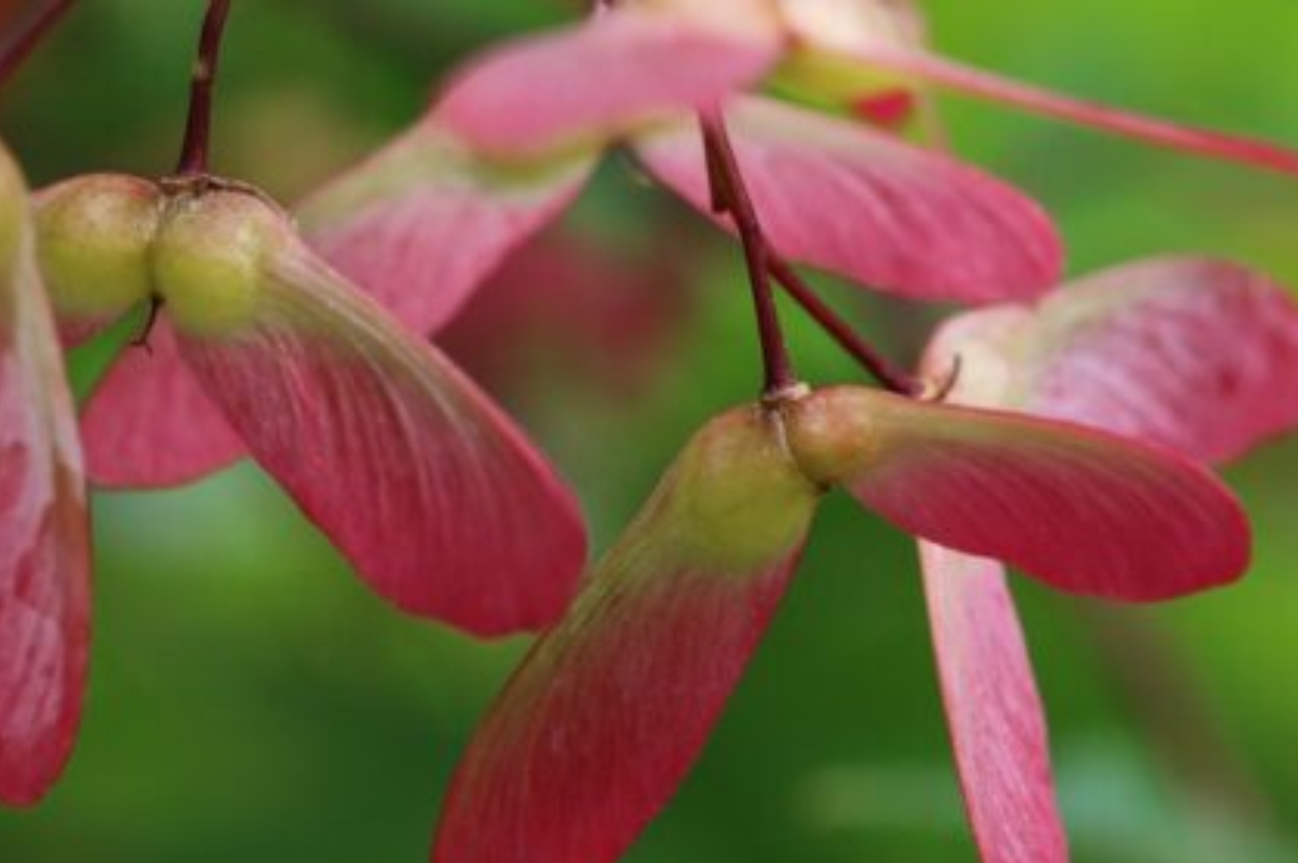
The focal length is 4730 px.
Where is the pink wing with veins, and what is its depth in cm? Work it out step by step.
Pixel: (874, 206)
Edge pixels: (644, 135), (1060, 268)
Size in pixels = sqrt((1060 - 644)^2 + (268 - 135)^2) = 437 px
Real size ≈ 1.6 cm
Depth = focal length * real size / size in pixels = 4730 * 1.6 / 437 = 17.3 cm
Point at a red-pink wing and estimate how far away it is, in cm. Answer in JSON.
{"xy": [622, 693], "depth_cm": 16.2}
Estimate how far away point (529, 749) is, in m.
0.162
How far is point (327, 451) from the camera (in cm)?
15.5
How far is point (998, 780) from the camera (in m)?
0.161
